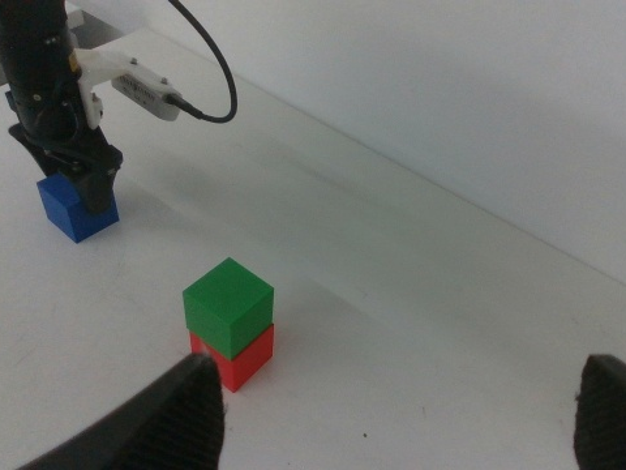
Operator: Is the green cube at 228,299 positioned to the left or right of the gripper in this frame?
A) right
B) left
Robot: B
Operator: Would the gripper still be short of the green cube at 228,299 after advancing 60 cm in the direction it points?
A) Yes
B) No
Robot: B
